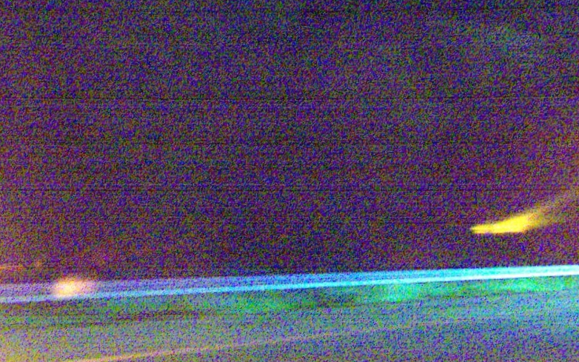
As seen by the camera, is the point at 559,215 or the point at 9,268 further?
the point at 559,215

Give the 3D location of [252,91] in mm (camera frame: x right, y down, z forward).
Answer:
(-1289, -2893, 24977)

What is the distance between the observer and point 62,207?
15539 millimetres

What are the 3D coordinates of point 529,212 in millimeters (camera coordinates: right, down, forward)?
(10553, 1400, 33325)

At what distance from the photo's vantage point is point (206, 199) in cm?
2045

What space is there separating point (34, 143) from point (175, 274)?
14.2ft

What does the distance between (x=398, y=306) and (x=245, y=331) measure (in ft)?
19.1

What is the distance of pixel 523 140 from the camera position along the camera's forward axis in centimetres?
3910

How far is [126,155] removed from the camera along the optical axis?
16.7 meters

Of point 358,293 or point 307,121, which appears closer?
point 358,293

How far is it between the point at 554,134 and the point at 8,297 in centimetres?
3704

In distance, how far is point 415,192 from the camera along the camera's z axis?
27.2 metres

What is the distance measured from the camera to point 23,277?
14574 millimetres

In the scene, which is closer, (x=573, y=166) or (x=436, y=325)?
(x=436, y=325)

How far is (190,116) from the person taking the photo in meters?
22.7

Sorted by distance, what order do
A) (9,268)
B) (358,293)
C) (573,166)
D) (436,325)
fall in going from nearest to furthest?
(436,325) → (9,268) → (358,293) → (573,166)

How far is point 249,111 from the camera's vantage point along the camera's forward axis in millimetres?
23898

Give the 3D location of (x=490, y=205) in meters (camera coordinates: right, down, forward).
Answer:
(8.55, 1.04, 32.20)

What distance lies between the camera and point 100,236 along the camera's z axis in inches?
638

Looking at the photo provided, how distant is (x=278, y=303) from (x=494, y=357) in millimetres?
7986

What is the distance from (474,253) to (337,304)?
1097cm

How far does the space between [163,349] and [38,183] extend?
23.9ft

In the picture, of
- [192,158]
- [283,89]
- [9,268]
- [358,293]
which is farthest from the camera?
[283,89]
